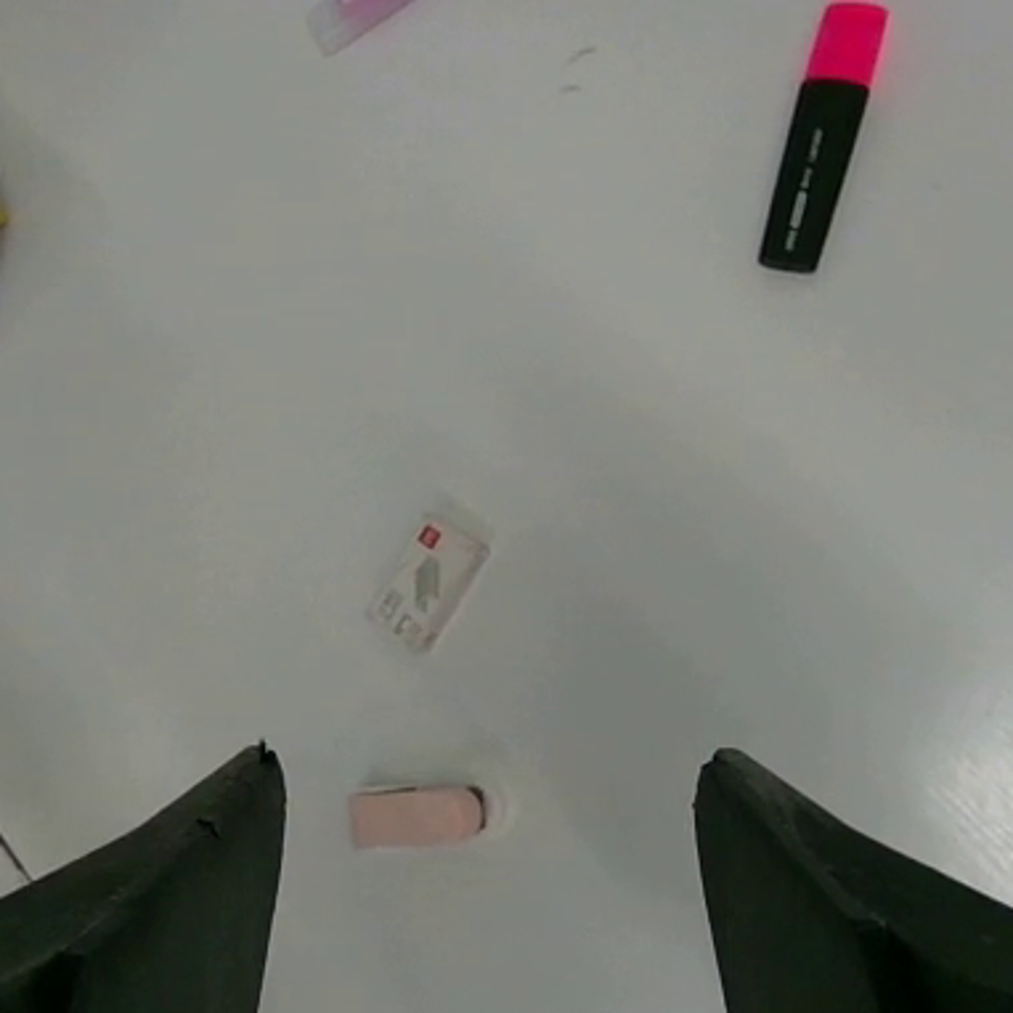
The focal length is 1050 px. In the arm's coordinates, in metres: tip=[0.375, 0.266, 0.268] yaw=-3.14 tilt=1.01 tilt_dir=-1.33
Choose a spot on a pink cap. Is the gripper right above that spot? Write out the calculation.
Pink cap: at (852, 27)
Going straight down, the gripper lands at: (755, 744)
Gap right in the picture ≈ 0.050 m
Gap up in the picture ≈ 0.279 m
Picture right, in the arm's axes = (cos(yaw), sin(yaw)) = (cos(-3.14), sin(-3.14)) = (-1.000, -0.002)
Picture up, in the arm's axes = (-sin(yaw), cos(yaw)) = (0.002, -1.000)
Move = gap right · picture right + gap up · picture up = 0.050 · (-1.000, -0.002) + 0.279 · (0.002, -1.000) = (-0.049, -0.279) m
Target = tip + move = (0.375, 0.266) + (-0.049, -0.279) = (0.326, -0.013) m
Distance to move = √((-0.049)² + (-0.279)²) = 0.283 m
Lined up (within 0.02 m)? 0.283 ≥ 0.02, so no
